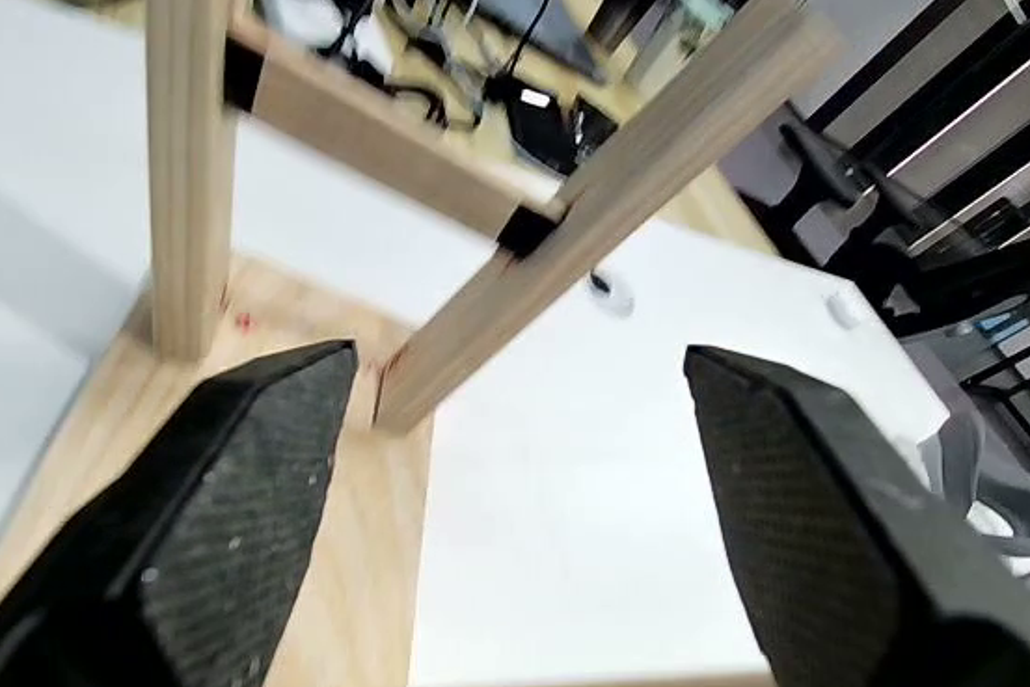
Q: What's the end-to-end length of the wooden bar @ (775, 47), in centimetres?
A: ~23 cm
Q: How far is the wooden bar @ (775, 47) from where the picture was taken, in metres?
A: ~0.16 m
